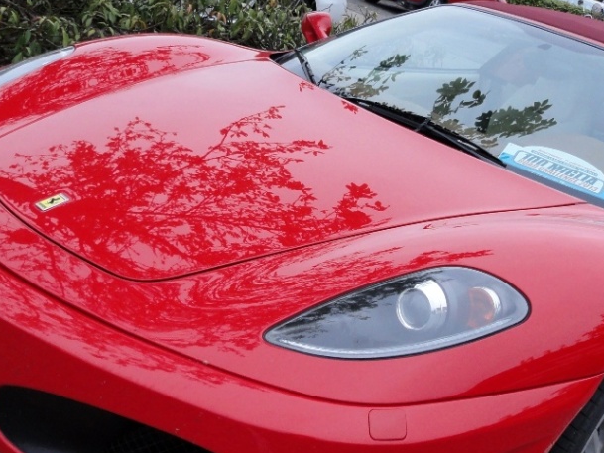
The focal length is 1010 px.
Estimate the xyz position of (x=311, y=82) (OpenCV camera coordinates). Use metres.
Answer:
(0.03, -0.45, 3.14)

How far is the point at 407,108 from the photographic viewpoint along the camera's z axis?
2.98m

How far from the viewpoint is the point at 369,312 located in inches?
78.9

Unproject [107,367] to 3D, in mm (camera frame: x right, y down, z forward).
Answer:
(-359, 261, 1902)

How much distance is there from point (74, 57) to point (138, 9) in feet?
6.57

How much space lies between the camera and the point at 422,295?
2046 mm

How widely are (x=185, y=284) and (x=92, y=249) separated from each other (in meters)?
0.23

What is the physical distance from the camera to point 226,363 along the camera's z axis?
74.3 inches

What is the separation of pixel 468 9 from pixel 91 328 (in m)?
2.28

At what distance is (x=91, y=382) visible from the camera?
1915 mm

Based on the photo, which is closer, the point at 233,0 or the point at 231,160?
the point at 231,160

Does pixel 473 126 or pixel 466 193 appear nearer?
pixel 466 193

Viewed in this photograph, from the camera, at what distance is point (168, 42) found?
3446 mm

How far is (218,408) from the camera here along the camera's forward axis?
1.84m

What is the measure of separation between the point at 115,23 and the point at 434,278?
10.8 feet

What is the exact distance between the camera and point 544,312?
2.09m

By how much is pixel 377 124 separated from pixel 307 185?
49 centimetres

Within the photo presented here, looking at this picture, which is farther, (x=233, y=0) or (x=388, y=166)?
(x=233, y=0)

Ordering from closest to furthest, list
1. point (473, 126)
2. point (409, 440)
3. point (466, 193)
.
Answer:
point (409, 440) → point (466, 193) → point (473, 126)

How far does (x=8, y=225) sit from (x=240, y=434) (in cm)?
76

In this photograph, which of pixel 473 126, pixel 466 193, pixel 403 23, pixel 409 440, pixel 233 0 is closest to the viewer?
pixel 409 440

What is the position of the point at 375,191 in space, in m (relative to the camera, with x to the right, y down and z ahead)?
(0.18, -0.08, 2.41)

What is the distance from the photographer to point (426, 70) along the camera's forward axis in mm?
3237
